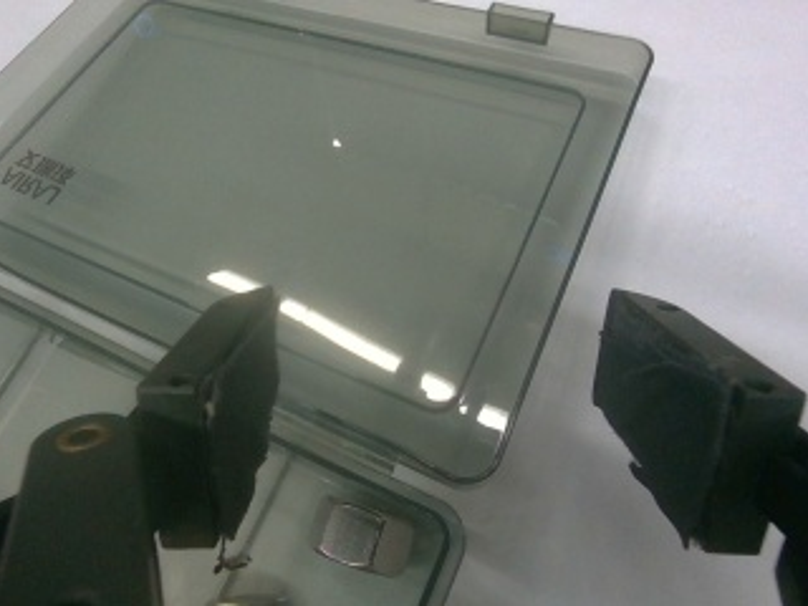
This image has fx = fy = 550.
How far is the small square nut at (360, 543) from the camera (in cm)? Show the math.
Real size ~ 1.1 cm
Endpoints: (355, 565), (369, 509)
Apparent size = sqrt((369 - 355)**2 + (565 - 509)**2) = 58 px
Depth = focal length * real size / apparent size = 550 * 1.1 / 58 = 10.4 cm
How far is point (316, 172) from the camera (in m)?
0.182
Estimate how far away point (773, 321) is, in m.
0.139
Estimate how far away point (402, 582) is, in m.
0.130
